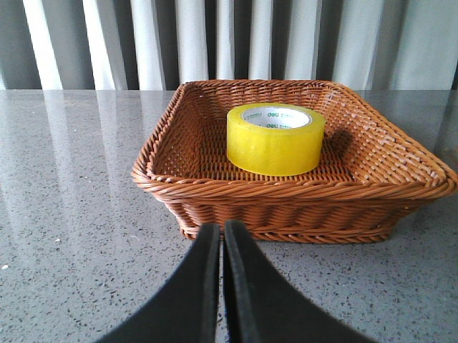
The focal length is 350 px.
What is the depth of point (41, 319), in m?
0.229
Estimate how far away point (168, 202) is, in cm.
25.9
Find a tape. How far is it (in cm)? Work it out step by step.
Location: (274, 137)
Edges: (227, 139), (322, 139)
Span in the image = 322 − 227 = 95 px
Real span ≈ 10.7 cm
Depth = focal length × real span ÷ span in the image = 350 × 10.7 ÷ 95 = 39.4 cm
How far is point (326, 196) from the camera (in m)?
0.242
